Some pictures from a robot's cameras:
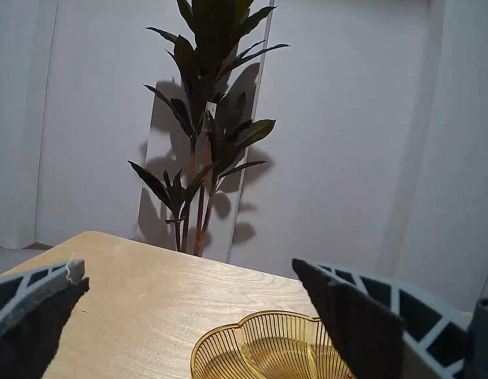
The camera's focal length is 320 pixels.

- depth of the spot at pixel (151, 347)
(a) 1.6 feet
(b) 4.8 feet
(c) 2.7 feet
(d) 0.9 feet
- (d) 0.9 feet
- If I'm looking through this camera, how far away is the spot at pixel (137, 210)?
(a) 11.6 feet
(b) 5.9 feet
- (b) 5.9 feet
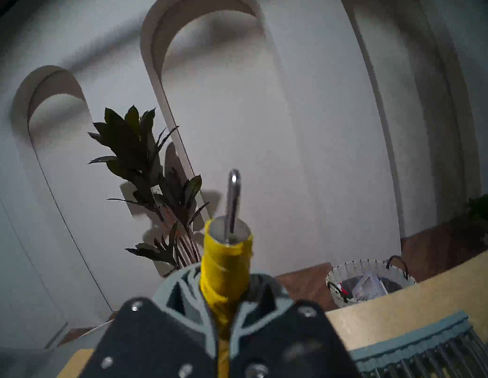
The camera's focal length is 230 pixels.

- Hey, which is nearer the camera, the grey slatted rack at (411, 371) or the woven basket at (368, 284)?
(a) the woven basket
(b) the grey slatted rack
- (b) the grey slatted rack
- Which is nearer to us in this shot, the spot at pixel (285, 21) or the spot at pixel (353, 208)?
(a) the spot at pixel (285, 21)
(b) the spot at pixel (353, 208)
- (a) the spot at pixel (285, 21)
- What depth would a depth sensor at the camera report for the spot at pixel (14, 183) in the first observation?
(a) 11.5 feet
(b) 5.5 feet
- (b) 5.5 feet
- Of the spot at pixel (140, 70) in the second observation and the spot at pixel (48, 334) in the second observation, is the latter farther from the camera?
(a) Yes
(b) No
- (a) Yes
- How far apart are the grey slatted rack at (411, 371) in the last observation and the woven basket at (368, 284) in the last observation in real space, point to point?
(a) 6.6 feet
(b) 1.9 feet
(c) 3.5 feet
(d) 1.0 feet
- (c) 3.5 feet
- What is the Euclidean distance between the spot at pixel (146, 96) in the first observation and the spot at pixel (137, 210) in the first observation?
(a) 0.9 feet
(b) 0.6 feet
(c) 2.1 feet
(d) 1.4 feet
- (c) 2.1 feet
